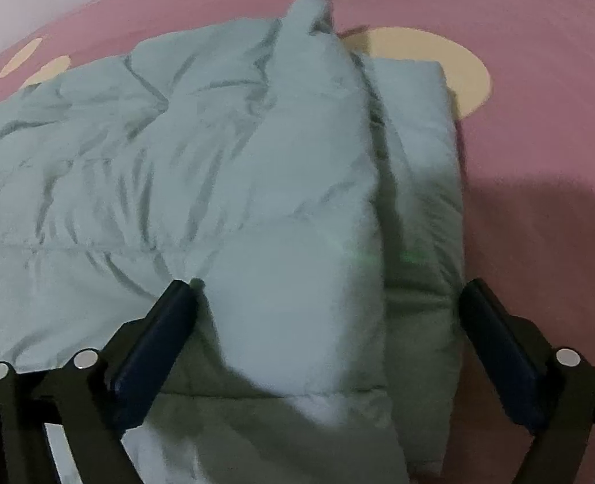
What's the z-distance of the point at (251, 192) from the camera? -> 12.2 centimetres
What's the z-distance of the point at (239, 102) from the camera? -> 15.1 centimetres
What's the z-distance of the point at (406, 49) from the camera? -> 17.8 centimetres
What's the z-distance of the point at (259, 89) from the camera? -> 15.4 centimetres
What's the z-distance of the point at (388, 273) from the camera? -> 10.1 centimetres
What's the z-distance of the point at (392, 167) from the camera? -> 11.7 centimetres
